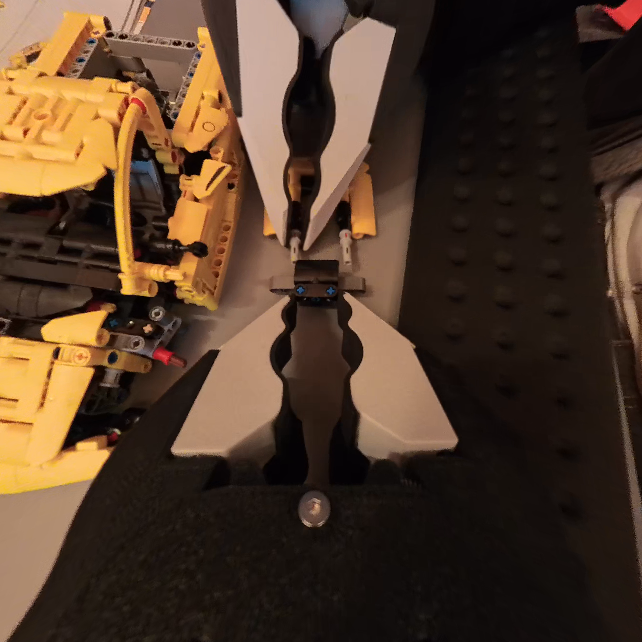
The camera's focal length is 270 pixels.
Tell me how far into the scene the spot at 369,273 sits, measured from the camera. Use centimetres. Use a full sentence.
The spot at 369,273 is at a depth of 16.8 centimetres.
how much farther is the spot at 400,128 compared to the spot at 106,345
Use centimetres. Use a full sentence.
The distance from the camera to the spot at 400,128 exceeds that to the spot at 106,345 by 8.1 centimetres.
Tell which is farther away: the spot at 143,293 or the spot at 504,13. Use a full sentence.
Between the spot at 504,13 and the spot at 143,293, the one that lies farther from the camera is the spot at 504,13.
